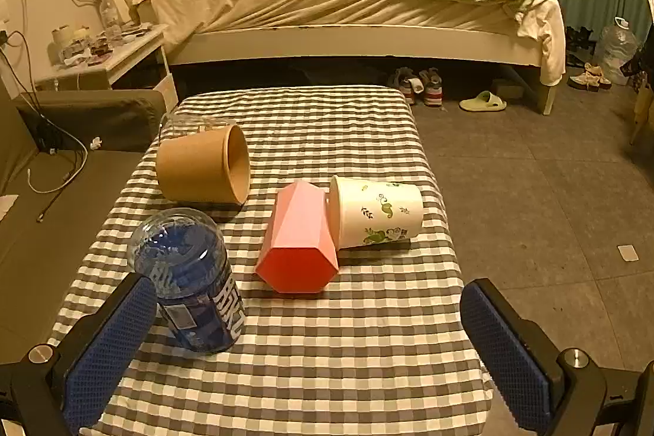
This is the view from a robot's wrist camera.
Suppose you stand behind the camera facing the same way. Which shoulder, left or right, is the blue plastic bottle at (177,246) farther from?
Answer: Right.
Would a stick that only spans the distance from the camera to the blue plastic bottle at (177,246) be long enough to touch the brown paper cup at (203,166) from the camera?
Answer: No.
If pixel rows were numbered from the bottom of the photo upward, which of the brown paper cup or the blue plastic bottle at (177,246) would sit on a lower-numbered row?
Answer: The blue plastic bottle.
If y increases upward from the bottom of the image, is the y of the blue plastic bottle at (177,246) minus the y of the brown paper cup negative or positive?
Answer: Negative.
